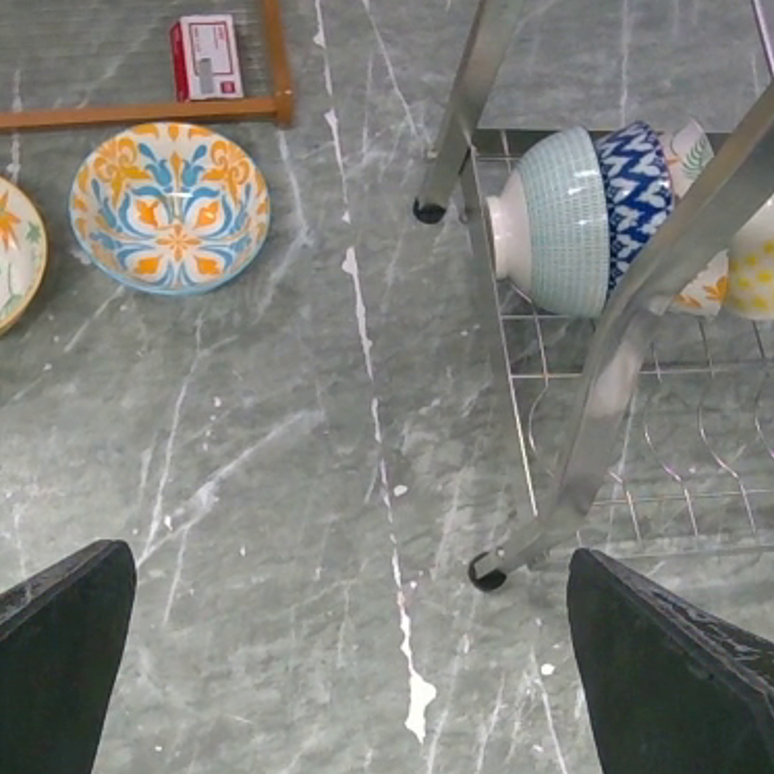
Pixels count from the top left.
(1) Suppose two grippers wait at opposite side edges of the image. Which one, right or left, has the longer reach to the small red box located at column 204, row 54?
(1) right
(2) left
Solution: (1)
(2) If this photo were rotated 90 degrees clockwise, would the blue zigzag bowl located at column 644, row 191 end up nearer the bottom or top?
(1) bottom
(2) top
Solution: (1)
